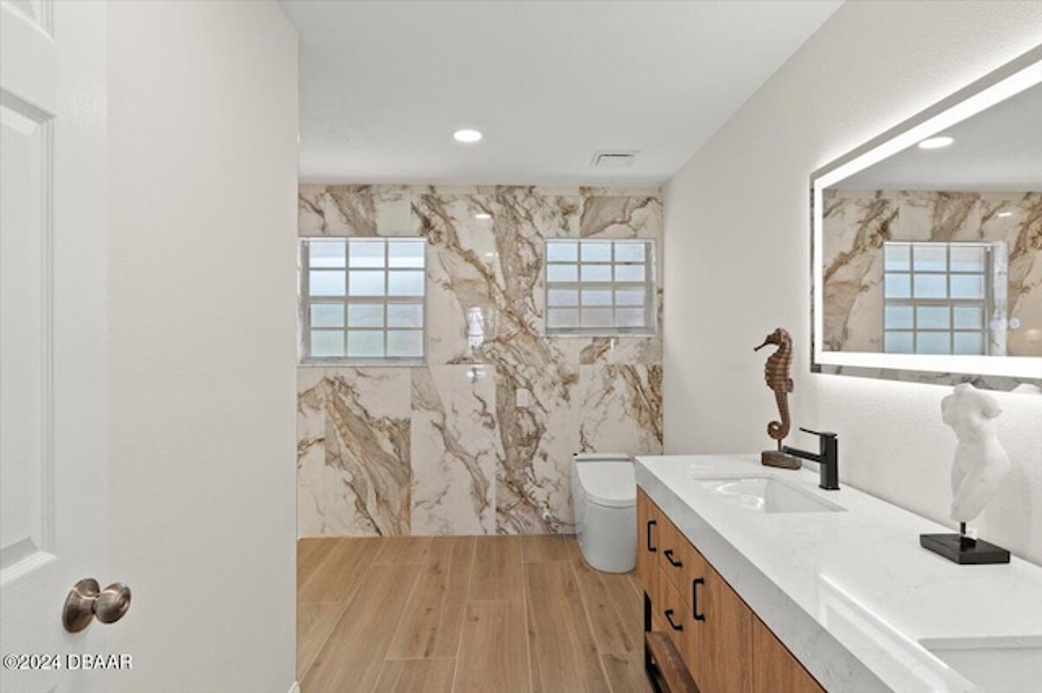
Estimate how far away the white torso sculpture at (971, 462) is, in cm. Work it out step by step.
Edge pixels: (962, 383), (975, 520)
True size ≈ 30.1 cm
Size in pixels = sqrt((975 - 962)^2 + (520 - 383)^2) = 138 px
Focal length ≈ 590 px
Depth = focal length * true size / size in pixels = 590 * 30.1 / 138 = 128.7 cm
